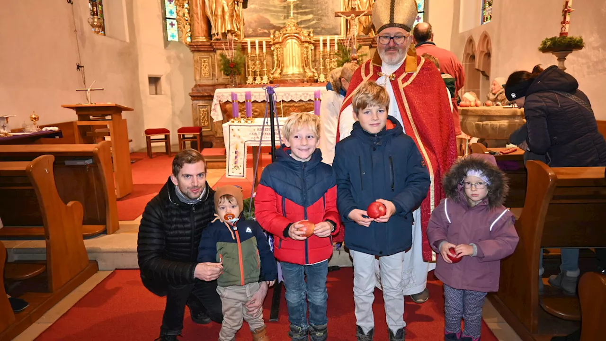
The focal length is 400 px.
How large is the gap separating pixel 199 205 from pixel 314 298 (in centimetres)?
92

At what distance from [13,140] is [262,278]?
4847 millimetres

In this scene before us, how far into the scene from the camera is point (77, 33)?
806 centimetres

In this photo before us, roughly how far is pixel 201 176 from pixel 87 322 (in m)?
1.51

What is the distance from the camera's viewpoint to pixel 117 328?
284 cm

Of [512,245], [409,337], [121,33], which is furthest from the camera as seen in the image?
[121,33]

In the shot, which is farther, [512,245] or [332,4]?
[332,4]

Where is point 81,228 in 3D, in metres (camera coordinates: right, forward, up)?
(-1.99, 3.62, -0.52)

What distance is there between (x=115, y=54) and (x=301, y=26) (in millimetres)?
4703

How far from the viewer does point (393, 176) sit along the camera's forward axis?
2.38 m

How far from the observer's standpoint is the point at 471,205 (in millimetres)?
2377

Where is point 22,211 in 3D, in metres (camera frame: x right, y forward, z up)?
(-2.82, 4.05, -0.41)

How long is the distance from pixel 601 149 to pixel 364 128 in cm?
190

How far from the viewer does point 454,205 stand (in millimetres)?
2424

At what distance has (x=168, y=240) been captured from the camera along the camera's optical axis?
8.32 feet

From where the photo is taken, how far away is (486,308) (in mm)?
3006

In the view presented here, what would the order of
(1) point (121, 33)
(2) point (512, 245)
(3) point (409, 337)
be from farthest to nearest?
(1) point (121, 33) > (3) point (409, 337) > (2) point (512, 245)

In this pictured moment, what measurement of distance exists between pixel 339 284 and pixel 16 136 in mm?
4771

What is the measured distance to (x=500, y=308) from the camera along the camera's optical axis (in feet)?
9.61

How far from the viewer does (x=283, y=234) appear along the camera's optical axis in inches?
88.9

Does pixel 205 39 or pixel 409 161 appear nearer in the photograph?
pixel 409 161

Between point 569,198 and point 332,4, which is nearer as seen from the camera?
point 569,198

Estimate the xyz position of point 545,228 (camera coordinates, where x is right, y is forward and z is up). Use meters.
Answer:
(1.57, 2.62, -0.38)
